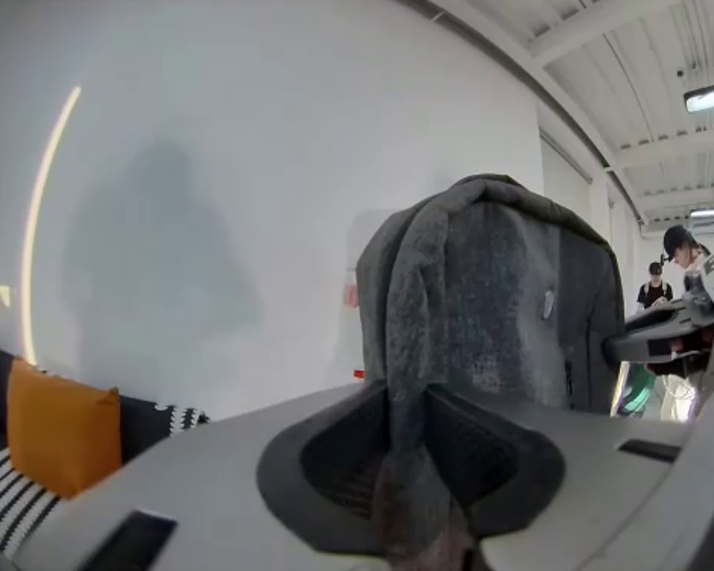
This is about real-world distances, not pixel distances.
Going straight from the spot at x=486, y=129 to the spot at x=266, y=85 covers 105.8 centimetres.
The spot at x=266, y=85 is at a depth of 61.5 centimetres.
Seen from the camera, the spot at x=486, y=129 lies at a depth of 91.8 centimetres.
